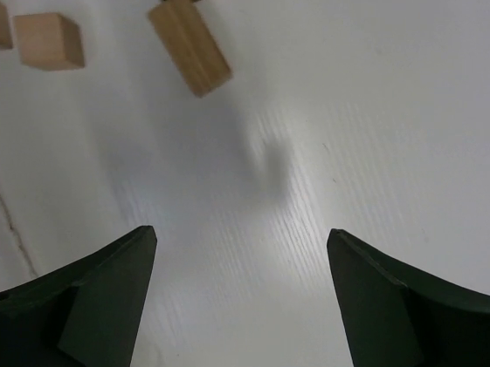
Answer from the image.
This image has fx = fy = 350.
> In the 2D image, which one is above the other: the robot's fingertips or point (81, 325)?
The robot's fingertips
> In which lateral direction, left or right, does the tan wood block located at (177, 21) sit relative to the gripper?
Left
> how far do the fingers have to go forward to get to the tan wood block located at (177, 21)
14.2 cm
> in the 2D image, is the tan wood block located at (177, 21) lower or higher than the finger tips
Higher
